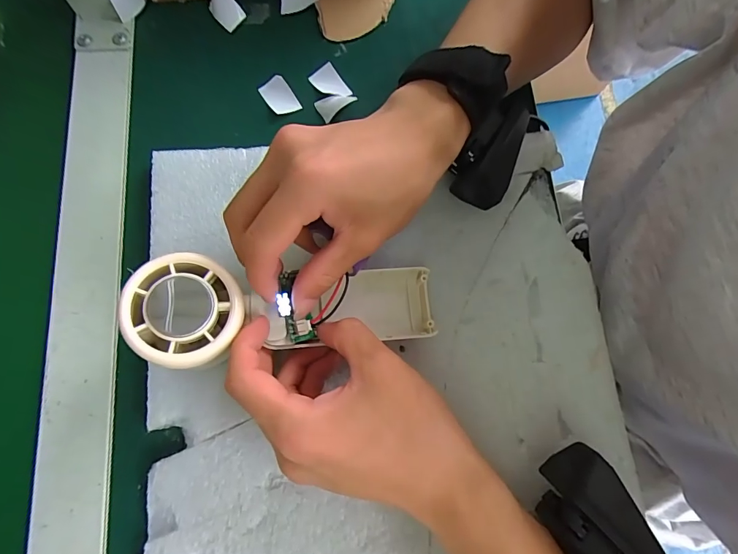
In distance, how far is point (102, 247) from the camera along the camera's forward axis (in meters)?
0.270

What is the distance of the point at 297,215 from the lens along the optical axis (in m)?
0.180

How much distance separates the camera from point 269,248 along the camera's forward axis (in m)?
0.185

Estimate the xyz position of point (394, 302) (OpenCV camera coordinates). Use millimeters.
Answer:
(16, 16, 256)

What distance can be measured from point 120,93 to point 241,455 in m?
0.265

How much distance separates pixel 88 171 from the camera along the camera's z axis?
285mm

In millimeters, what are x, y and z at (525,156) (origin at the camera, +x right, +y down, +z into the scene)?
(112, -87, 296)

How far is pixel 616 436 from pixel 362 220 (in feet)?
0.667

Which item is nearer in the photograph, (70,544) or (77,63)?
(70,544)

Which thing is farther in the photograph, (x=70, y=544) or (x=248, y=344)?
(x=70, y=544)

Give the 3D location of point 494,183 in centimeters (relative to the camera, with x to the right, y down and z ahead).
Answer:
(7.7, -5.7, 25.4)

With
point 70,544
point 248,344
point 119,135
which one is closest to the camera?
point 248,344

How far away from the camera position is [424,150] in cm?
20.8

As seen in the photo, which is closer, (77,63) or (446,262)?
(446,262)

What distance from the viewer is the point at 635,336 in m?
0.268

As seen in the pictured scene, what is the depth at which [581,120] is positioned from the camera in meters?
1.156

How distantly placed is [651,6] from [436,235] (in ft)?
0.605

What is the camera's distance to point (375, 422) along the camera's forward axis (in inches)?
7.13

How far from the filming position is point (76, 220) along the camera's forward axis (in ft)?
0.896

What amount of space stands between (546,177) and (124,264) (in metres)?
0.297

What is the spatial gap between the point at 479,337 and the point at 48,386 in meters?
0.262

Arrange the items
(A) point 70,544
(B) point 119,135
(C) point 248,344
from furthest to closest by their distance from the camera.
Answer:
1. (B) point 119,135
2. (A) point 70,544
3. (C) point 248,344

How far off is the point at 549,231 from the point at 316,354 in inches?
6.84
